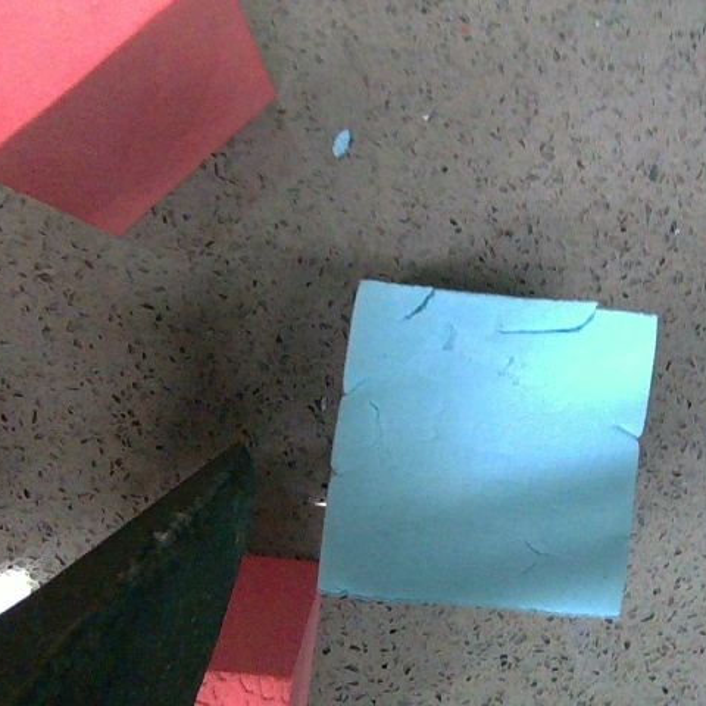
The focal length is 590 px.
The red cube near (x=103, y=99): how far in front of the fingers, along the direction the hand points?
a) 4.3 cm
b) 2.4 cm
a
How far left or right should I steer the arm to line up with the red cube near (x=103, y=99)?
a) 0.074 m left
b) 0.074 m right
a
